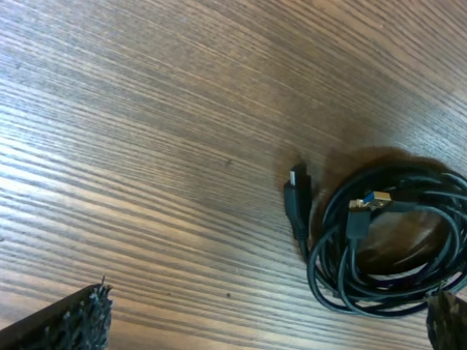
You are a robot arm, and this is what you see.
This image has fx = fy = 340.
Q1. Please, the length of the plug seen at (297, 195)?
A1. Approximately 1.9 in.

